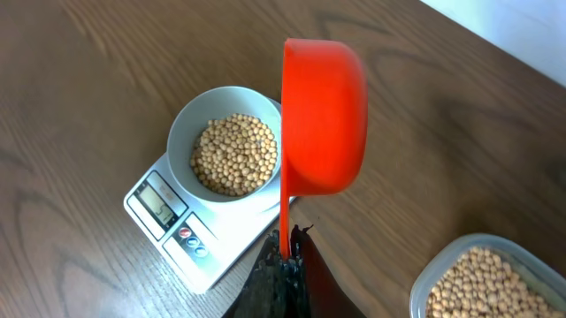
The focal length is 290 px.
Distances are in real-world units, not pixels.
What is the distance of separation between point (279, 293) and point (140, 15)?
491mm

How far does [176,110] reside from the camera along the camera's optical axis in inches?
15.08

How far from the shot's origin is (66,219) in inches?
14.49

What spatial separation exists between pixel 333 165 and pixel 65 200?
412mm

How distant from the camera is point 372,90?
359 mm

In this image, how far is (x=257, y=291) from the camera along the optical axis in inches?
2.58

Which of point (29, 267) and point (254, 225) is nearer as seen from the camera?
point (254, 225)

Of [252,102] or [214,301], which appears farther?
[214,301]

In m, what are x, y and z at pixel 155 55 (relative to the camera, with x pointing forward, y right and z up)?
(0.409, -0.179, 0.147)

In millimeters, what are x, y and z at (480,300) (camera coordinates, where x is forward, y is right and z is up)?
(246, 174, -125)

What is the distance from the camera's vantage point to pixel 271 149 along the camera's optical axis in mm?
305

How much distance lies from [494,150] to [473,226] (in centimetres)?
9.1

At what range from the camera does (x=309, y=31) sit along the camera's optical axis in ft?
1.281

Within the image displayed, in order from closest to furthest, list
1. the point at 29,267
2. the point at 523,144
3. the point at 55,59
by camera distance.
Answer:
the point at 523,144 < the point at 29,267 < the point at 55,59

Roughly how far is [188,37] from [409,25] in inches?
11.90

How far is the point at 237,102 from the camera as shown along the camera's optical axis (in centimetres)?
30.3

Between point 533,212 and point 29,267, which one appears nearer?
point 533,212

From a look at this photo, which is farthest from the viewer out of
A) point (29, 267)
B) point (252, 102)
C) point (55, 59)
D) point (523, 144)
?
point (55, 59)

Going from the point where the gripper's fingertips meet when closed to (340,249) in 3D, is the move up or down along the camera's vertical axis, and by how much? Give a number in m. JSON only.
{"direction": "down", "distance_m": 0.068}

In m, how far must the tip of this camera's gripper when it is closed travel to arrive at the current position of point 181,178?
0.208

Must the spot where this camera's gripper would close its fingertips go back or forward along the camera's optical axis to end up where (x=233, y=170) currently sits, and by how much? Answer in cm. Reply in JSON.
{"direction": "forward", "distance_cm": 20.5}

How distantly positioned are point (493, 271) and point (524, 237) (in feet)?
0.282

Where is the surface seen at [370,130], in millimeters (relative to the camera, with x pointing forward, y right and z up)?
(347, 109, 33)

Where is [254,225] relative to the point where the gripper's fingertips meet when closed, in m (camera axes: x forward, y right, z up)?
(0.220, -0.028, -0.040)

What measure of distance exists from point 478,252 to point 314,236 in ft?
0.511

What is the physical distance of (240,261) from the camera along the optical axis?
329 mm

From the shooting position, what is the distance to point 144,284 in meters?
0.337
